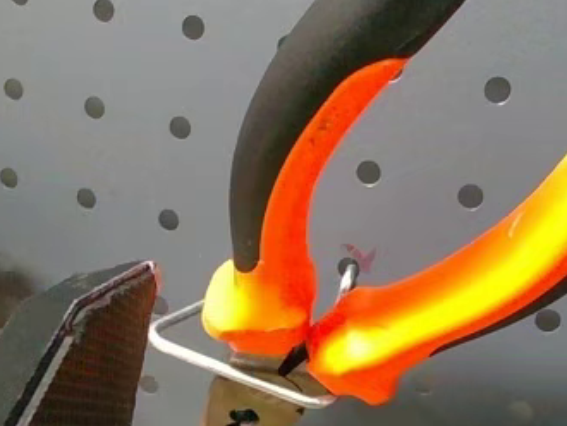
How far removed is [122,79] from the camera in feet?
0.569

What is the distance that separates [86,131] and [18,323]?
108mm

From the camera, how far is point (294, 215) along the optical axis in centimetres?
9.4

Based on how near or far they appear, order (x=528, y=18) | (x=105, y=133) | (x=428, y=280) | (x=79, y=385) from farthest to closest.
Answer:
(x=105, y=133) > (x=528, y=18) > (x=428, y=280) > (x=79, y=385)

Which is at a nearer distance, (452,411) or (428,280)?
(428,280)

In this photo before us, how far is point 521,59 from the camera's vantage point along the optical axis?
0.148 meters

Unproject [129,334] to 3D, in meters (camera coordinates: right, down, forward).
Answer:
(-0.020, 0.016, 0.090)

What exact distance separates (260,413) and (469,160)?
0.243 feet

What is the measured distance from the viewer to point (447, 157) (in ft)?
0.507

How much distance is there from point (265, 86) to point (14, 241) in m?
0.130

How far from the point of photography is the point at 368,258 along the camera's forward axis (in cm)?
16.2

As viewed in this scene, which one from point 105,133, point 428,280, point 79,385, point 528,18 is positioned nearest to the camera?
point 79,385

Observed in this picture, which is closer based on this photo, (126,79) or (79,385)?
(79,385)

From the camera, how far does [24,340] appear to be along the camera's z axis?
0.242ft

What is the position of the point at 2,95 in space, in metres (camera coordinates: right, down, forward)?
(-0.074, -0.031, 0.184)

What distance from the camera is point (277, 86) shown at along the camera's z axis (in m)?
0.083

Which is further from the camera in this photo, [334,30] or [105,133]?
[105,133]

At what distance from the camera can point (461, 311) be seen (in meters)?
0.103

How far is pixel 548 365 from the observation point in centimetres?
15.8

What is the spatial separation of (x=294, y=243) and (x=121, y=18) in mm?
97

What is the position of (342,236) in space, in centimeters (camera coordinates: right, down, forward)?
(1.5, 0.6, 16.4)

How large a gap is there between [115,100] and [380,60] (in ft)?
0.368

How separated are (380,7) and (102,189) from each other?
0.406ft
